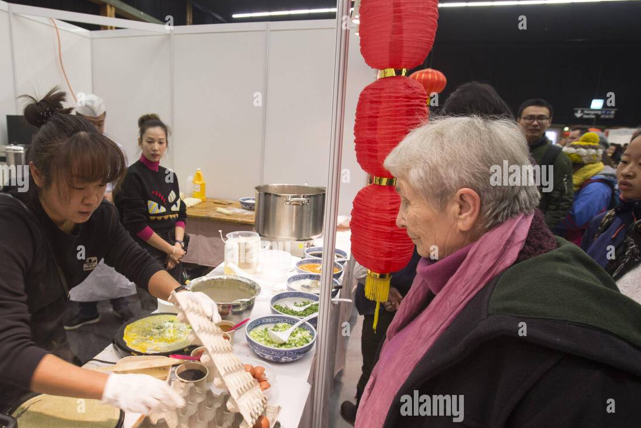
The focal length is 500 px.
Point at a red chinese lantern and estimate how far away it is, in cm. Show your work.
Pixel: (386, 119)
Opposite edges: (362, 169), (408, 78)
Span in the image = √((408 − 362)² + (169 − 78)²) = 102 px
Physical span ≈ 27.2 cm
Depth = focal length × physical span ÷ span in the image = 500 × 27.2 ÷ 102 = 133.3 cm
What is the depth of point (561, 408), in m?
0.752
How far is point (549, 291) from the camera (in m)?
0.791
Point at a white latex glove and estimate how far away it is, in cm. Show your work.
Pixel: (140, 394)
Opposite edges: (105, 388), (186, 402)
Span in the image = √((186 − 105)² + (402 − 388)²) = 82 px
Physical span ≈ 16.7 cm
Depth = focal length × physical span ÷ span in the image = 500 × 16.7 ÷ 82 = 101.8 cm
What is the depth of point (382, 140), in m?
1.355
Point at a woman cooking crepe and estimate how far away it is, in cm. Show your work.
Pixel: (39, 274)
Opposite edges: (3, 410), (62, 92)
Span in the image = √((62 − 3)² + (410 − 92)²) = 323 px
Physical span ≈ 76.4 cm
Depth = focal length × physical span ÷ span in the image = 500 × 76.4 ÷ 323 = 118.3 cm
